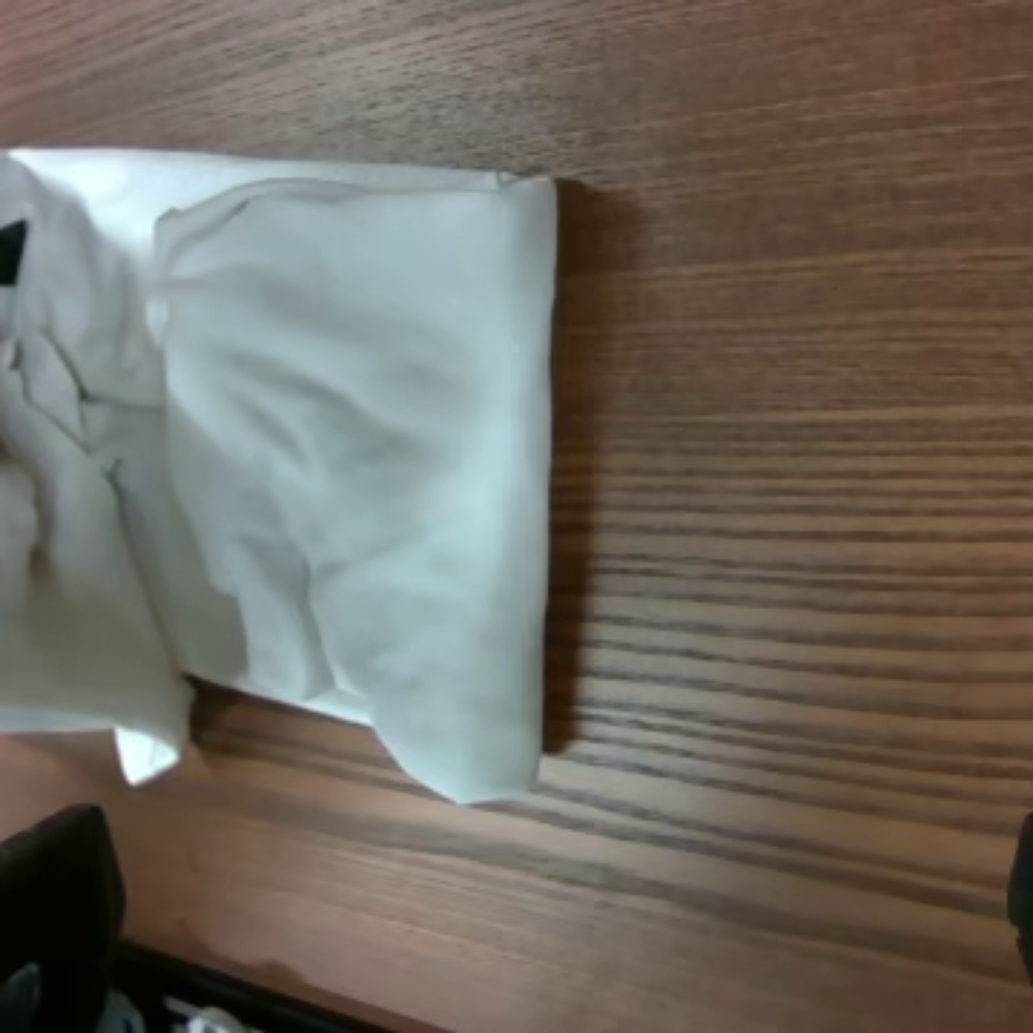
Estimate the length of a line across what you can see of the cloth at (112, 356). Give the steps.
Real span: about 17.8 cm
Edge pixels: (102, 726), (118, 152)
Apparent span = sqrt((118 - 102)^2 + (726 - 152)^2) = 574 px
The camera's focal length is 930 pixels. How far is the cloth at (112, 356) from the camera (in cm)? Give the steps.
Depth = focal length * real span / apparent span = 930 * 17.8 / 574 = 28.8 cm
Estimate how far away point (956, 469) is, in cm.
20.8
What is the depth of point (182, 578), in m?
0.31
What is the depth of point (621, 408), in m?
0.24
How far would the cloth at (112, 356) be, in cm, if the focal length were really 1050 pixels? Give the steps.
Depth = focal length * real span / apparent span = 1050 * 17.8 / 574 = 32.6 cm
